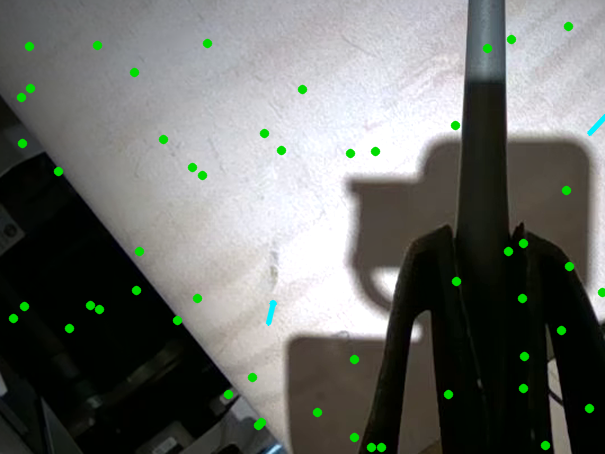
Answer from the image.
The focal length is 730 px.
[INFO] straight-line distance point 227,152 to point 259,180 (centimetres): 1.2
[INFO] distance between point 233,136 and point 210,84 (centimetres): 1.6
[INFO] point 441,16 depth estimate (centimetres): 20.2
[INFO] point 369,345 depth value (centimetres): 21.2
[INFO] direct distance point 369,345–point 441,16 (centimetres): 9.5
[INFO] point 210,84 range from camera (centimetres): 21.5
